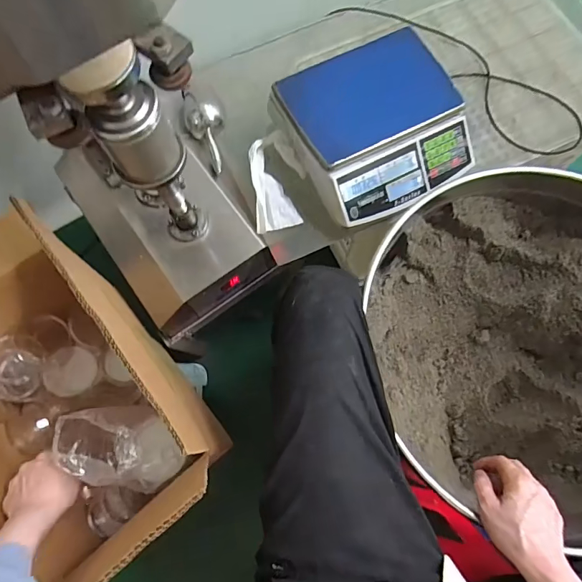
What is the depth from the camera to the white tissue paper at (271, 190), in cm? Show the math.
Opposite edges: (273, 131), (284, 228)
Physical span across the view ≈ 18.1 cm
Span in pixels = √((284 − 273)² + (228 − 131)²) = 98 px
Focal length ≈ 420 px
Depth = focal length × physical span / span in pixels = 420 × 18.1 / 98 = 77.6 cm
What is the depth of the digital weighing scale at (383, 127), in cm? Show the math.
Opposite edges: (334, 56), (419, 199)
Physical span across the view ≈ 29.1 cm
Span in pixels = √((419 − 334)² + (199 − 56)²) = 166 px
Depth = focal length × physical span / span in pixels = 420 × 29.1 / 166 = 73.6 cm
